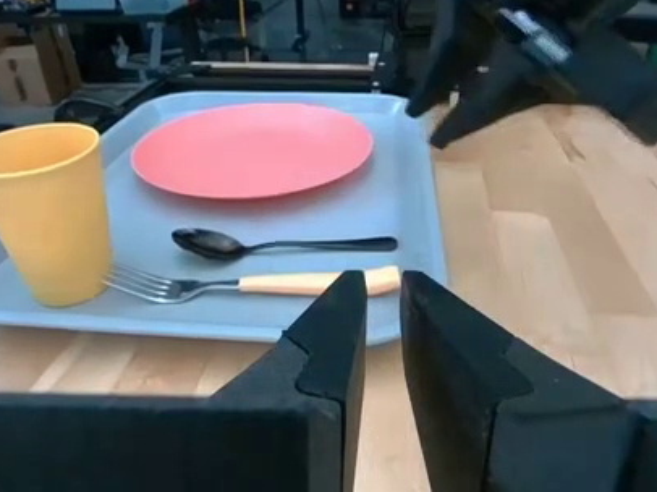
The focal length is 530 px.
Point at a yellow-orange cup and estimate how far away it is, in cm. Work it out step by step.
Location: (23, 154)
Edge pixels: (25, 127), (43, 303)
Apparent span = √((43 - 25)² + (303 - 127)²) = 177 px
True span ≈ 12.0 cm
Distance from the camera = focal length × true span / apparent span = 530 × 12.0 / 177 = 35.9 cm
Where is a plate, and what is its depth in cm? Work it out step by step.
Location: (256, 151)
Edge pixels: (133, 151), (371, 151)
Apparent span = 371 - 133 = 238 px
True span ≈ 24.6 cm
Distance from the camera = focal length × true span / apparent span = 530 × 24.6 / 238 = 54.8 cm
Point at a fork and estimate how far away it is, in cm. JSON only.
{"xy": [162, 290], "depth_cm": 37.3}
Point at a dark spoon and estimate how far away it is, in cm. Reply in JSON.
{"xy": [203, 241], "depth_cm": 39.9}
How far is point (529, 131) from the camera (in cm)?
62.8
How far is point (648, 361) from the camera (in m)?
0.310
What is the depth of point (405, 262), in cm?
39.8
